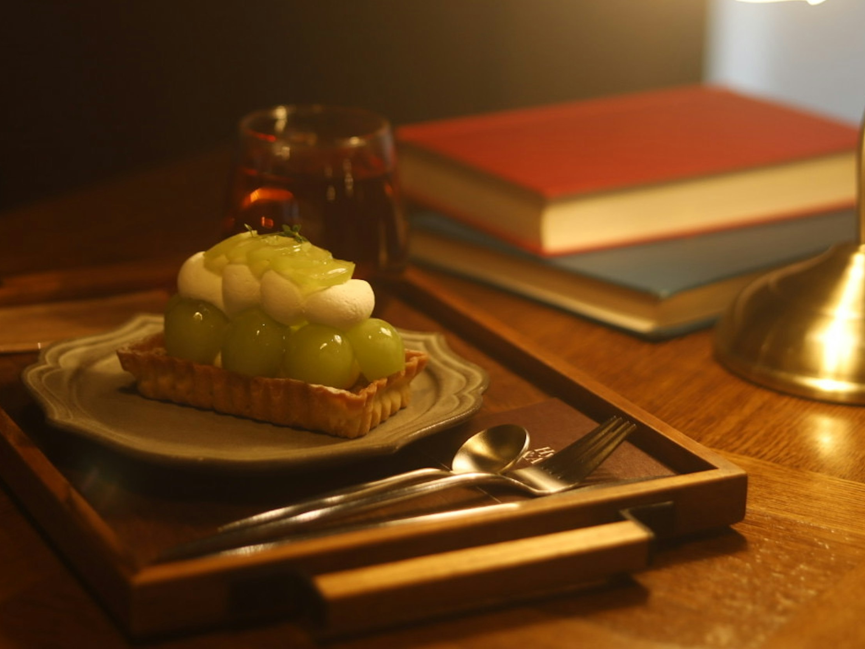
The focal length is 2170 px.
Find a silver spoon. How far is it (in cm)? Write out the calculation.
Position in the image: (465, 460)
Endpoints: (220, 531), (528, 439)
Size in the image = √((528 - 220)² + (531 - 439)²) = 321 px
Real size ≈ 11.1 cm
Distance = focal length · real size / size in the image = 2170 · 11.1 / 321 = 75.0 cm
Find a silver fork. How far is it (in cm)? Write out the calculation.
Position in the image: (514, 479)
Endpoints: (160, 555), (635, 425)
Size in the image = √((635 - 160)² + (555 - 425)²) = 492 px
Real size ≈ 16.6 cm
Distance = focal length · real size / size in the image = 2170 · 16.6 / 492 = 73.2 cm
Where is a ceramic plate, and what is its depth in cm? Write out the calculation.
Position in the image: (230, 439)
Endpoints: (34, 394), (468, 416)
Size in the image = √((468 - 34)² + (416 - 394)²) = 435 px
Real size ≈ 15.1 cm
Distance = focal length · real size / size in the image = 2170 · 15.1 / 435 = 75.3 cm
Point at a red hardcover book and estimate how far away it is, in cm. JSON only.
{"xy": [631, 167], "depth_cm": 102.7}
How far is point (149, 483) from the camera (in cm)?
71.9
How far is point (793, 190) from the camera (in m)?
1.065
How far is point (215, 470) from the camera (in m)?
0.709
